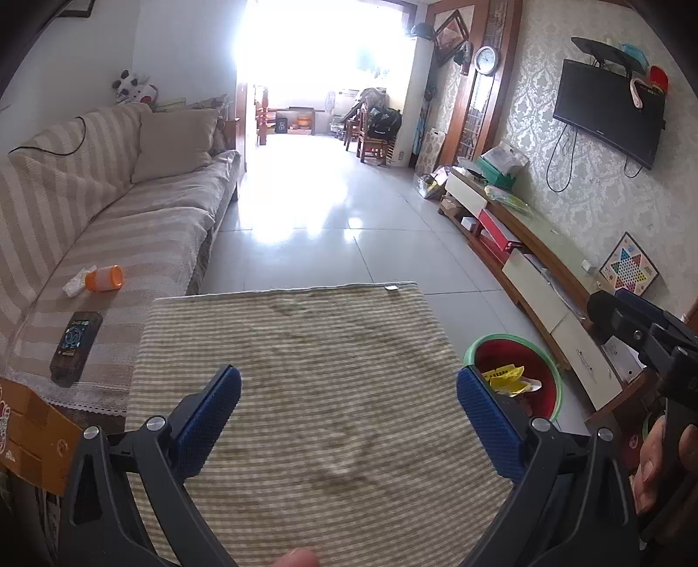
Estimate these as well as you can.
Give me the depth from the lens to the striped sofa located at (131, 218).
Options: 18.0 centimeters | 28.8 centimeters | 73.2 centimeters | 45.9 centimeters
73.2 centimeters
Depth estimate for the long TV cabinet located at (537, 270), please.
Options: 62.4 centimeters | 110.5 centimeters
110.5 centimeters
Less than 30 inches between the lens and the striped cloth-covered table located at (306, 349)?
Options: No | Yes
Yes
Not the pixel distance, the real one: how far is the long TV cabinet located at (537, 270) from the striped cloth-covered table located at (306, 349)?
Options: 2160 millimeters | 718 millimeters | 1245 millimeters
1245 millimeters
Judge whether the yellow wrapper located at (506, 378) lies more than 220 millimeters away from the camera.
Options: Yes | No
Yes
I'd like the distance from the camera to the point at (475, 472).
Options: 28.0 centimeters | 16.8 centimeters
28.0 centimeters
